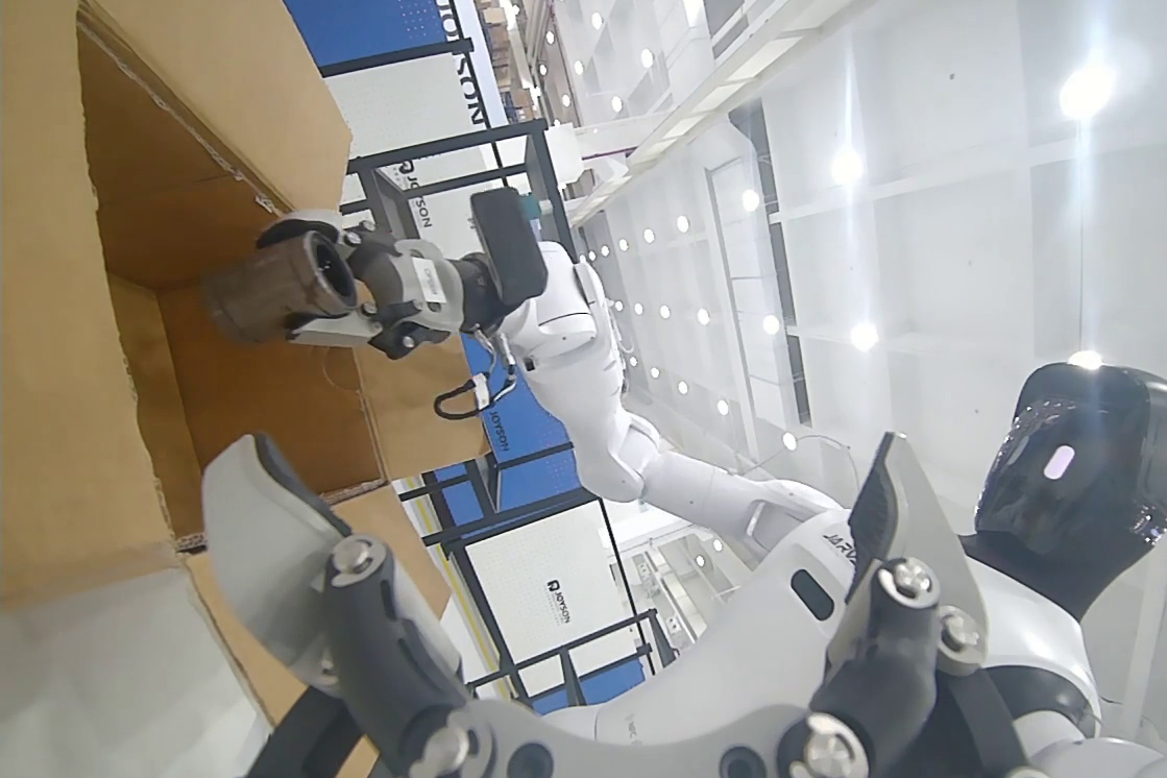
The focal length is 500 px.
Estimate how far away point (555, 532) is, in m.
3.499
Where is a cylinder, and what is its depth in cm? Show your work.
Location: (294, 281)
Edges: (210, 314), (348, 265)
Span in pixels = sqrt((348 - 210)^2 + (314 - 265)^2) = 146 px
Actual span: about 8.4 cm
Distance = focal length * actual span / span in pixels = 500 * 8.4 / 146 = 28.8 cm
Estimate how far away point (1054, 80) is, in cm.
242.4
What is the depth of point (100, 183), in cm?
27.3
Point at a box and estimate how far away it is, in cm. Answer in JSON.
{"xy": [169, 112], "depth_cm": 24.8}
